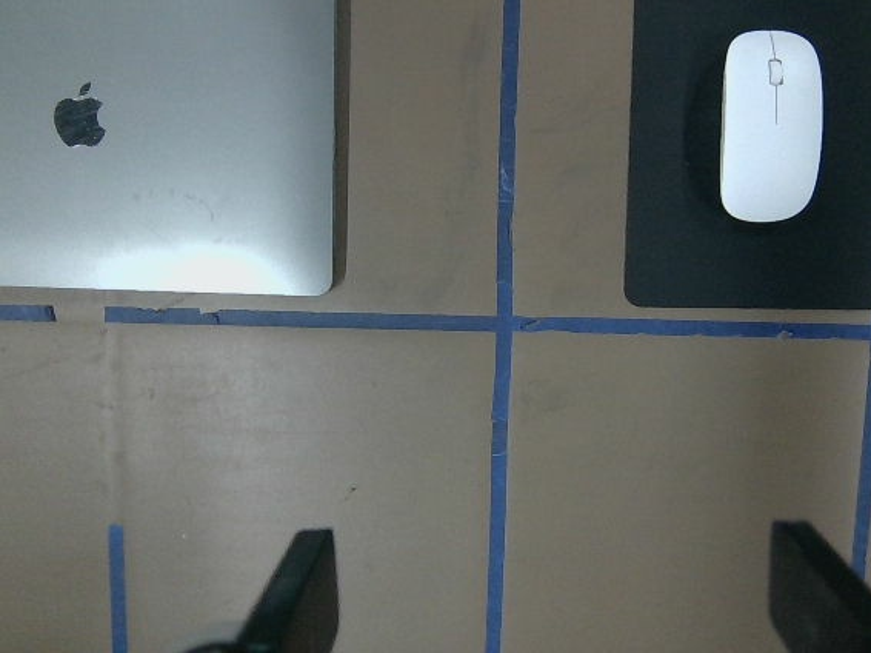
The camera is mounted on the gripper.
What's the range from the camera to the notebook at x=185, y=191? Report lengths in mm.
About 432 mm.
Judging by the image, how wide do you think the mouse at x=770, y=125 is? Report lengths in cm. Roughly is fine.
About 6 cm.
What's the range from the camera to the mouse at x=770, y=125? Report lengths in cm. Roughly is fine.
About 41 cm.
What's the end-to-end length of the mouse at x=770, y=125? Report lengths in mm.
About 111 mm.
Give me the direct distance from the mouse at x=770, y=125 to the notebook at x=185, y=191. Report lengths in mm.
About 347 mm.
